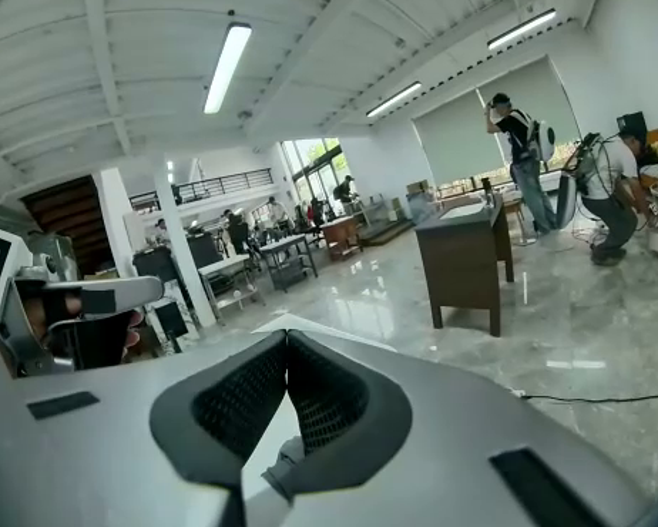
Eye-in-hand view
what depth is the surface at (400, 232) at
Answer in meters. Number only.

4.810

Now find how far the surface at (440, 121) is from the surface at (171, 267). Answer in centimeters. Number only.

587.3

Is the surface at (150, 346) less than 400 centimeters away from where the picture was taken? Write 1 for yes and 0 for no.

1

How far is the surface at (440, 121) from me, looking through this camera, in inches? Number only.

153.5

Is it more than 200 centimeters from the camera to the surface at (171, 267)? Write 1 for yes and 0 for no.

1

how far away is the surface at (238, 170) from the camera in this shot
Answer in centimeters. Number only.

457.1

